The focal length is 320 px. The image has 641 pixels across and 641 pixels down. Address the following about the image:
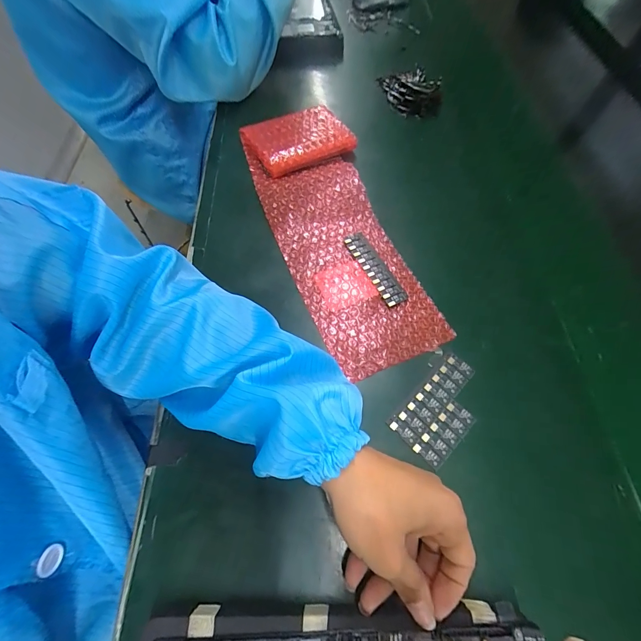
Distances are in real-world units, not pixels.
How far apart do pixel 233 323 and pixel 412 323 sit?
0.172 metres

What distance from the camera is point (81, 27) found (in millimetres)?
453

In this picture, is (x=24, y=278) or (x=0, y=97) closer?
(x=24, y=278)

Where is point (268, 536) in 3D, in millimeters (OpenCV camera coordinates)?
(-40, 166, 246)

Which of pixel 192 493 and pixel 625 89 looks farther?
pixel 625 89

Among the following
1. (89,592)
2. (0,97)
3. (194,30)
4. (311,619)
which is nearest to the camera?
(311,619)

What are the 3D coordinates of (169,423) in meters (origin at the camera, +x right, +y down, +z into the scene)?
(-0.130, 0.088, 0.274)

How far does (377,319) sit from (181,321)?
0.179 metres

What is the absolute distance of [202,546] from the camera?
241mm

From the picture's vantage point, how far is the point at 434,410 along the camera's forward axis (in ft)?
0.914

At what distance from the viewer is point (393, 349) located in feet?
0.988

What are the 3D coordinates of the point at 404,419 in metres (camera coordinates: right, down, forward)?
(0.072, 0.085, 0.276)

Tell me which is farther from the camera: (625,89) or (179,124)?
(625,89)

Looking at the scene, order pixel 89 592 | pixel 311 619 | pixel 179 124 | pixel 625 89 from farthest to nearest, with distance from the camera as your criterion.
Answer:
1. pixel 625 89
2. pixel 179 124
3. pixel 89 592
4. pixel 311 619

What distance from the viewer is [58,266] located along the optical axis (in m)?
0.203

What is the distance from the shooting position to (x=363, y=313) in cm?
32.1

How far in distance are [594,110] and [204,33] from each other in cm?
114.8

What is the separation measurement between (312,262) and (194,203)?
49.3 centimetres

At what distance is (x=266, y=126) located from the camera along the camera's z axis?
0.426 m

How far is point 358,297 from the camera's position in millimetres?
329

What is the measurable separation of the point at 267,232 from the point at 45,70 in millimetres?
520

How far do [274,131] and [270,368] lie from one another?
1.167 feet

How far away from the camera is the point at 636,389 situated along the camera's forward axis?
5.228 ft
